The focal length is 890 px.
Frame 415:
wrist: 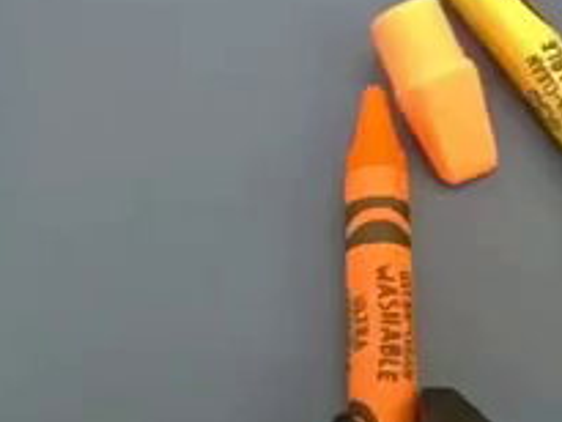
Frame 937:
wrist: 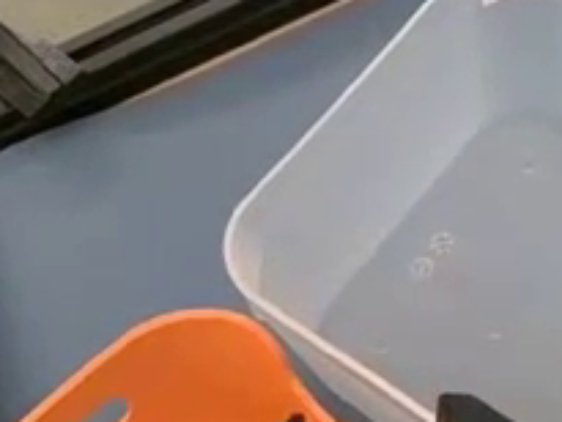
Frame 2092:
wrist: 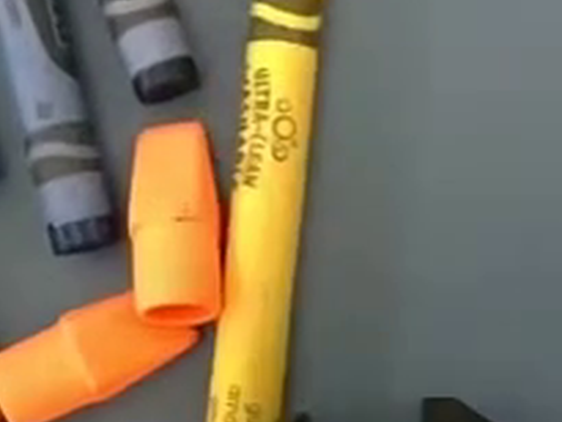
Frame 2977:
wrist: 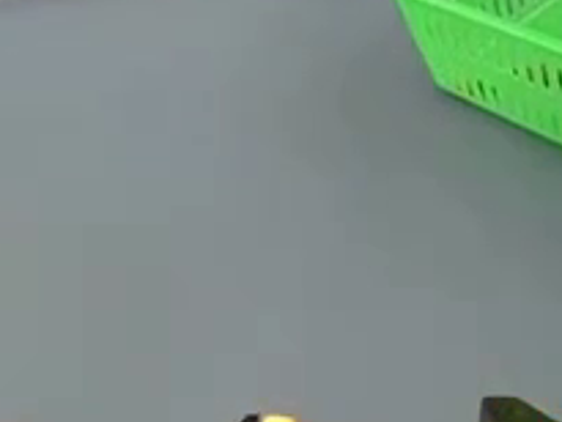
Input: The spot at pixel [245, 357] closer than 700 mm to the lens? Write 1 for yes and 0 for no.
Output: 1
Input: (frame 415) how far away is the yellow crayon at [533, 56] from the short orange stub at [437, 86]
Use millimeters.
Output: about 14 mm
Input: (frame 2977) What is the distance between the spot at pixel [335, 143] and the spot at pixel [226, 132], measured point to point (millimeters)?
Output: about 51 mm
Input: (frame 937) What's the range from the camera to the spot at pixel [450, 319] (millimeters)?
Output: about 257 mm
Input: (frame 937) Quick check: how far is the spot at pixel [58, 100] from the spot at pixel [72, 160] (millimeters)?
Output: about 22 mm
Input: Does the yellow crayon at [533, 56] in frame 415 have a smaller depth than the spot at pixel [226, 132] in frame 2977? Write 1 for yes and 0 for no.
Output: 1
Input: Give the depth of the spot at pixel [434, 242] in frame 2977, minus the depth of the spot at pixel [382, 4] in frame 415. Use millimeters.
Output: 194 mm
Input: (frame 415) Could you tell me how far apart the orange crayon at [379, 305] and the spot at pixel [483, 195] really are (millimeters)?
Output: about 21 mm
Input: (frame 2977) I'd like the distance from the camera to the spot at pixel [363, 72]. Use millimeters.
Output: about 396 mm
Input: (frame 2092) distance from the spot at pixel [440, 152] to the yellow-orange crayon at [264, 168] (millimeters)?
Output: about 21 mm
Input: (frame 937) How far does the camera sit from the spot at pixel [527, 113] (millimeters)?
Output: about 287 mm
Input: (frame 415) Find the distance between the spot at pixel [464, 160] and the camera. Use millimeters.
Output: about 111 mm
